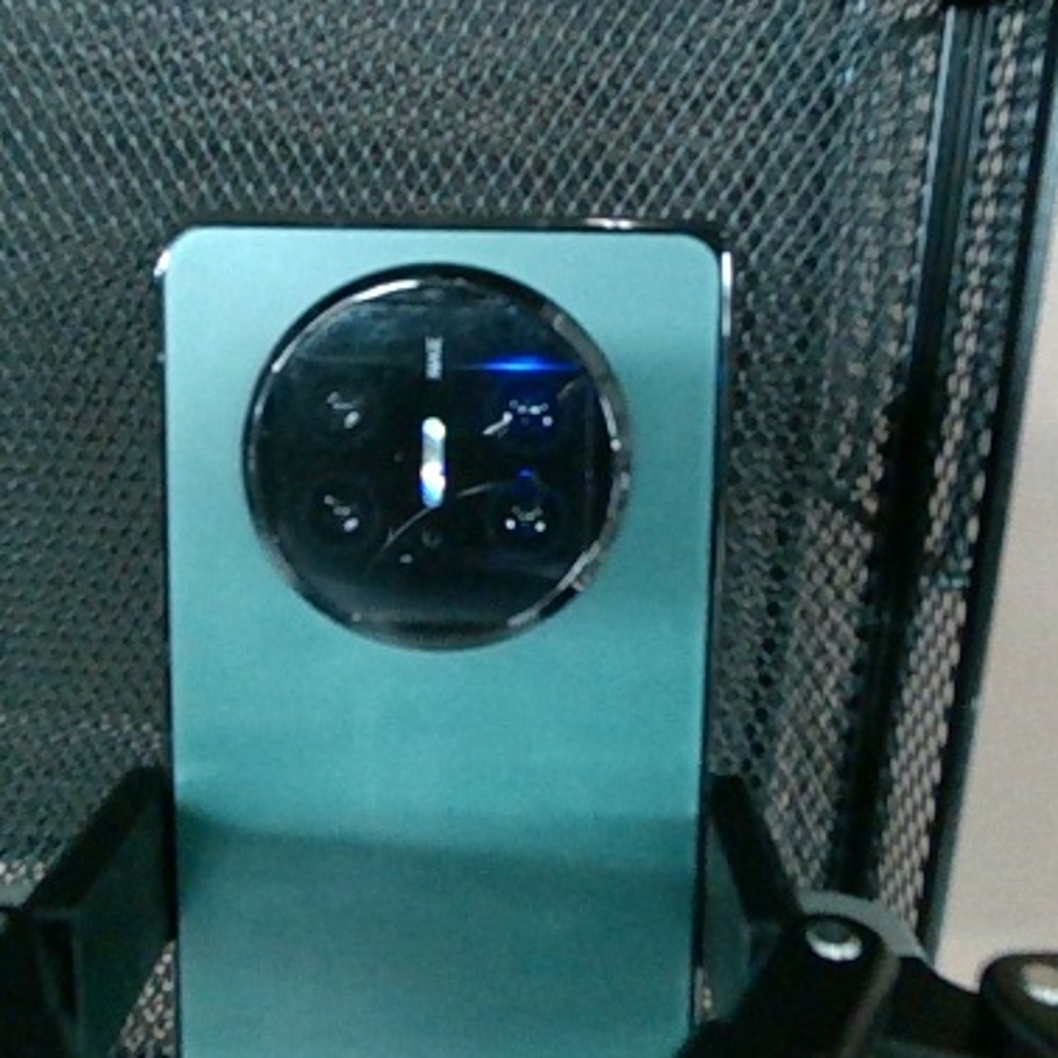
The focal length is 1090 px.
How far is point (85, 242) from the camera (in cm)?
28.0
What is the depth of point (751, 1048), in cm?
8.9
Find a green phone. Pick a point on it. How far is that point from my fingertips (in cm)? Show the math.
Where the fingertips would meet: at (445, 818), depth ≈ 16.4 cm
Green phone: at (443, 435), depth ≈ 13.3 cm
Forward = object depth − fingertip depth = 13.3 − 16.4 = -3.1 cm
Right of the fingertips ≈ 0.2 cm
Down from the fingertips ≈ -5.8 cm
Straight-line distance = √(forward² + right² + down²) = √((-3.1)² + 0.2² + (-5.8)²) = 6.6 cm
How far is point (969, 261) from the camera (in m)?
0.153
